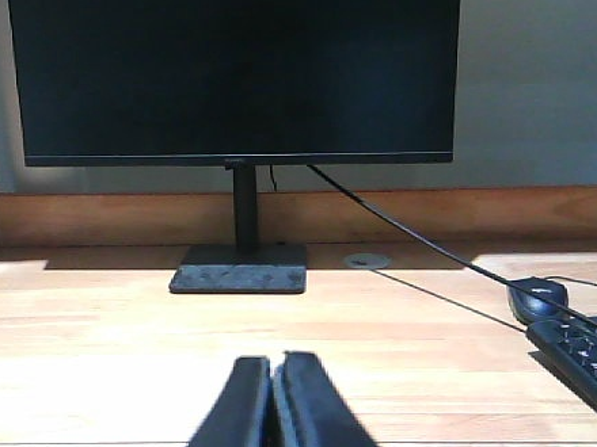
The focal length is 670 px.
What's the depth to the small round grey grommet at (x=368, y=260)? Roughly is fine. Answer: 945mm
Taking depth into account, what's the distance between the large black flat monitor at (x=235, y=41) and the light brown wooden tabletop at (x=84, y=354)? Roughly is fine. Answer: 396mm
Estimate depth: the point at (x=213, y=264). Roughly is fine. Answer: 912mm
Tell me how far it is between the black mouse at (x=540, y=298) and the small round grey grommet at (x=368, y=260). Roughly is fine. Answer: 266mm
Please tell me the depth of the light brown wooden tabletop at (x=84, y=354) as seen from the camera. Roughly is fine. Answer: 676mm
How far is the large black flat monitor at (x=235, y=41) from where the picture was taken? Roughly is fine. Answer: 798mm
